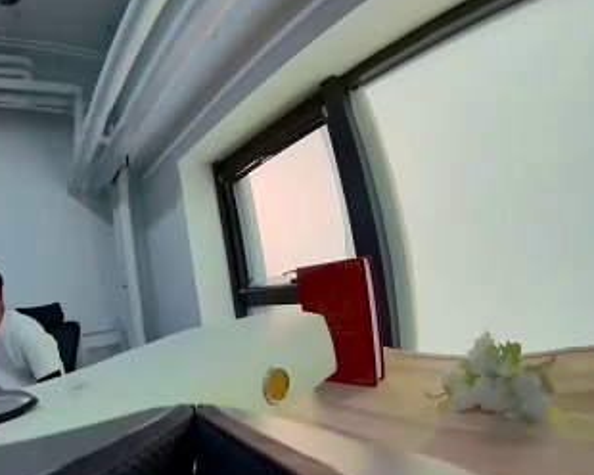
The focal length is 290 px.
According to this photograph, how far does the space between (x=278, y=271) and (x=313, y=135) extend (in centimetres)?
74.6

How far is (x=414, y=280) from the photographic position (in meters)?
1.182

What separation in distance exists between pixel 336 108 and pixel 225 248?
1030 mm

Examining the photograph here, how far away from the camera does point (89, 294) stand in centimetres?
189.0

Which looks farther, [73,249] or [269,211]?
[73,249]

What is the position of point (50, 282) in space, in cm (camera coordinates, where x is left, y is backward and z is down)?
(187.1, -167.6, 34.4)

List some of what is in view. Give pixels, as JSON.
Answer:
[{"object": "folder", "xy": [154, 376]}]

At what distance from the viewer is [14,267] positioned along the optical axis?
1.482m

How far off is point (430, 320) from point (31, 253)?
8.489ft

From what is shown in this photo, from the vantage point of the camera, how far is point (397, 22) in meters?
0.994

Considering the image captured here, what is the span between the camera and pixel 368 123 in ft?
4.169

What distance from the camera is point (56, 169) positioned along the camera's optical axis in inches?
73.46

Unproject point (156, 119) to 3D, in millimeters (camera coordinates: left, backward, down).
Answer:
(791, -1518, -725)

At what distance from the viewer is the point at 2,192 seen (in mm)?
1497

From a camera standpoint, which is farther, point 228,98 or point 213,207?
point 213,207

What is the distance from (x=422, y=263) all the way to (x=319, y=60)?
88.4 centimetres

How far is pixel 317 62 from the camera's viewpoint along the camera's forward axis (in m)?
1.137
